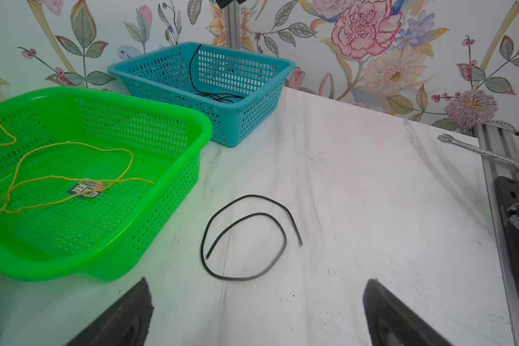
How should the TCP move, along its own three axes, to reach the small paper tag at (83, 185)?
Left: 28.2 centimetres; down: 9.1 centimetres; forward: 24.1 centimetres

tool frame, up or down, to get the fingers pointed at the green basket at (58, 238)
Down

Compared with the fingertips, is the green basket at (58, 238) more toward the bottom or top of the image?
Top

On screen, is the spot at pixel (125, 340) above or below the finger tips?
Below

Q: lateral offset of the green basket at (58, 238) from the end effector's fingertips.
Left: 26.4 centimetres

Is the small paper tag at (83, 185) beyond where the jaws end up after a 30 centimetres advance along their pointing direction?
No

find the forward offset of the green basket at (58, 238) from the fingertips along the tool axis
15.5 centimetres

